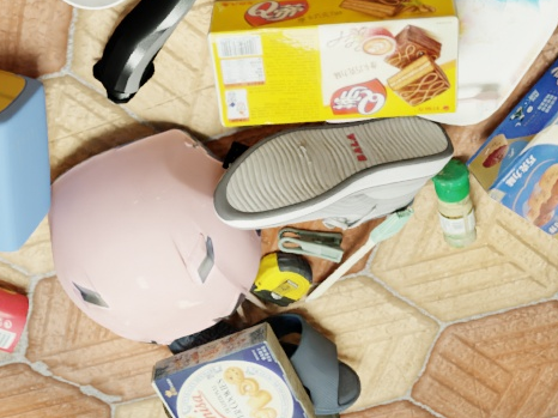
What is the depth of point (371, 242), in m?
1.241
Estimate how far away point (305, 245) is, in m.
1.245
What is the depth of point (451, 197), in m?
1.206
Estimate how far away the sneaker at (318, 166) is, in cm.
114.7
